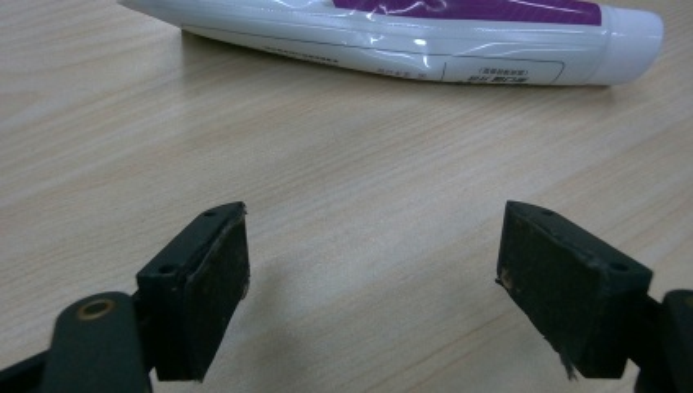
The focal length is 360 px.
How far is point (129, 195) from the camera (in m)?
0.13
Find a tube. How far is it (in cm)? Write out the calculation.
Pixel: (409, 36)
Edge pixels: (204, 36), (660, 44)
Apparent size = sqrt((660 - 204)^2 + (44 - 36)^2) = 456 px
Physical size: about 18.3 cm
Distance from the camera = focal length * physical size / apparent size = 360 * 18.3 / 456 = 14.4 cm
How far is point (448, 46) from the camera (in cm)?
14.2
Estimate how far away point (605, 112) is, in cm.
14.8
